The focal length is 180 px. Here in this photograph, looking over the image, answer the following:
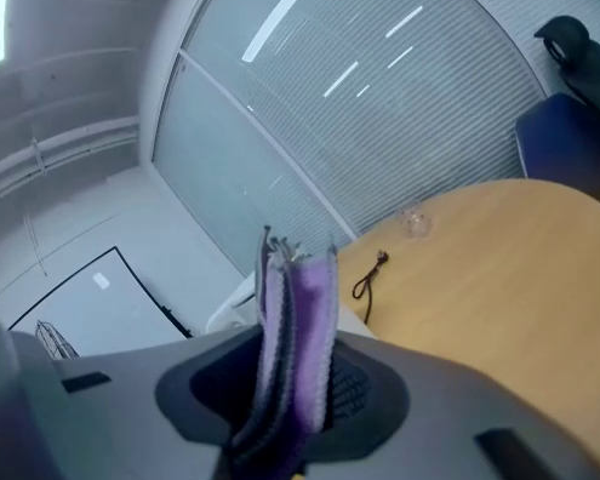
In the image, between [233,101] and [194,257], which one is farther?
[194,257]

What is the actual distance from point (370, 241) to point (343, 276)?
0.683 feet

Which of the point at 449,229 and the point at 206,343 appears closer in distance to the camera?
the point at 206,343

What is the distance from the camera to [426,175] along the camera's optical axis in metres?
0.66

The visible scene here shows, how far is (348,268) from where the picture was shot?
0.70 metres

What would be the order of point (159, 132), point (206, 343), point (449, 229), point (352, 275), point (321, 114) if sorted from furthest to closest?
point (159, 132)
point (321, 114)
point (352, 275)
point (449, 229)
point (206, 343)

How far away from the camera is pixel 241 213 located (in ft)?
4.08

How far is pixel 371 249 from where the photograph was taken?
69.1 centimetres

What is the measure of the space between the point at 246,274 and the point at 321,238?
886 mm

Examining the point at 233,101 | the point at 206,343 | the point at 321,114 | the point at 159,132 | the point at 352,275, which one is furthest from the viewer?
the point at 159,132

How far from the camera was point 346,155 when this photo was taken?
0.77 m

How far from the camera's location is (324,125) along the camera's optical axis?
0.74 m

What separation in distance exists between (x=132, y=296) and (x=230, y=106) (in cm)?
142.1

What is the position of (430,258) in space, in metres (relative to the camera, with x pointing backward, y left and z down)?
(-0.407, -0.326, 0.049)

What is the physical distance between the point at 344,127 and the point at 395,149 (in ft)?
0.77

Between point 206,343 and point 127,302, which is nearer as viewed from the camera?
point 206,343

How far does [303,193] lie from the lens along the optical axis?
3.155ft

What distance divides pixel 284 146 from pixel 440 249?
31.94 inches

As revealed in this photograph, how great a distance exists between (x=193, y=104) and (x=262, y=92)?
584 millimetres

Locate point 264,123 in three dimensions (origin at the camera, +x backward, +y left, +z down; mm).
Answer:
(-837, 176, -610)

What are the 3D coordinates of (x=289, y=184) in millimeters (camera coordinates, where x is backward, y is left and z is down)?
(-973, 58, -303)

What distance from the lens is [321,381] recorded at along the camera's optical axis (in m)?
0.07

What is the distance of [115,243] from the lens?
1.18m
